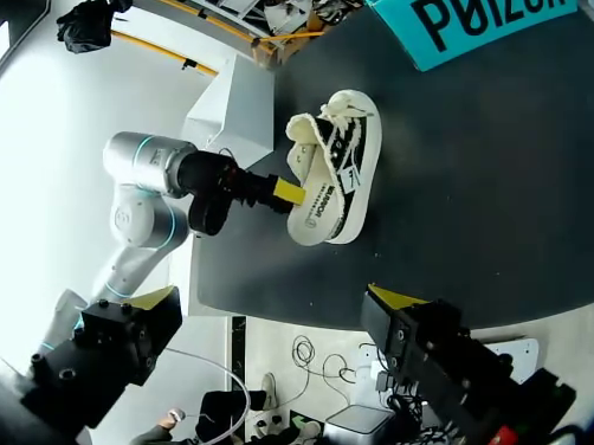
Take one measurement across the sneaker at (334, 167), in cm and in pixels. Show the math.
Real size: about 12.9 cm
Endpoints: (292, 168), (376, 167)
Apparent size = sqrt((376 - 292)^2 + (168 - 167)^2) = 84 px
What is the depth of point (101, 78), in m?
1.387
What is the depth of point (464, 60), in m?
0.249
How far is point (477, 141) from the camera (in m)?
0.235
